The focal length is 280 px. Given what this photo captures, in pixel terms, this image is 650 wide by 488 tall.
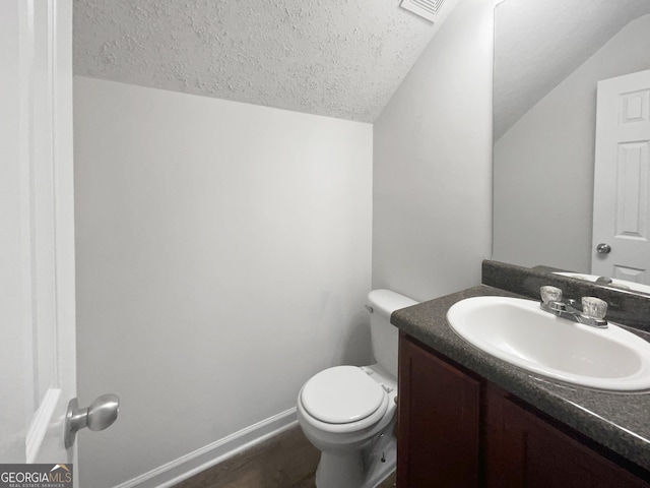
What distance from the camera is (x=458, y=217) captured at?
1.36 meters

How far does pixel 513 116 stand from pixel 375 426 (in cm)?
141

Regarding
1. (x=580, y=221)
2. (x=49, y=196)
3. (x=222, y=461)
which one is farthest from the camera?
(x=222, y=461)

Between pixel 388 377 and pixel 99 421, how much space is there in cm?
132

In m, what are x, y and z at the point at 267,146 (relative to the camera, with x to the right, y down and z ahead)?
(-0.30, -0.50, 1.45)

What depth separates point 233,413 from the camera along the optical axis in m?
1.48

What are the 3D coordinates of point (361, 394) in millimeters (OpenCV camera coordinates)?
(164, 688, 1276)

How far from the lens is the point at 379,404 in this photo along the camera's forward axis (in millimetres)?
1216

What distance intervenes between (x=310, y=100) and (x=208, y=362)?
1.44 m

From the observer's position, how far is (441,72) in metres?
1.37

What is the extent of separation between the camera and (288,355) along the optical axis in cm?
164

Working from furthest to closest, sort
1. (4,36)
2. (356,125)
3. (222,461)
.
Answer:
1. (356,125)
2. (222,461)
3. (4,36)

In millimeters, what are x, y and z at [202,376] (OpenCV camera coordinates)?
(-603, 653, 1379)

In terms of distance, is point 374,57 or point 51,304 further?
point 374,57

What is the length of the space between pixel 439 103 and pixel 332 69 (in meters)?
0.55

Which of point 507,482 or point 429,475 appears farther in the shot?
point 429,475

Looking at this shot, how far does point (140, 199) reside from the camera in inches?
46.3

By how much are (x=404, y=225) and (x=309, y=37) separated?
1043 mm

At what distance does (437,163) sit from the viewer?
1423mm

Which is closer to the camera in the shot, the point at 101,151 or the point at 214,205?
the point at 101,151

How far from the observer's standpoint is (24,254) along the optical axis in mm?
334

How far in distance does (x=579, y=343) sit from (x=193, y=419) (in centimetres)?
160

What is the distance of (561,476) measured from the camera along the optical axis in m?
0.56
